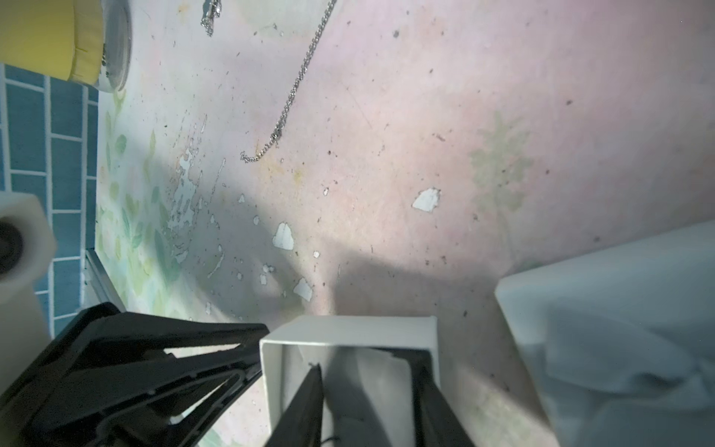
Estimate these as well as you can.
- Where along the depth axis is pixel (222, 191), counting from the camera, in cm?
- 20.9 cm.
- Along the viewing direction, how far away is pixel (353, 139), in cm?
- 13.4 cm.
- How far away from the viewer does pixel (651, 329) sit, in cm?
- 6.2 cm.
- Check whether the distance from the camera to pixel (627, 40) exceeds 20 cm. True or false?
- False.
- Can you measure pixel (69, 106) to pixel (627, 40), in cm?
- 66.7 cm.
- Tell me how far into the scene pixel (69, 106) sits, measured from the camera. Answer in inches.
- 16.2 in.
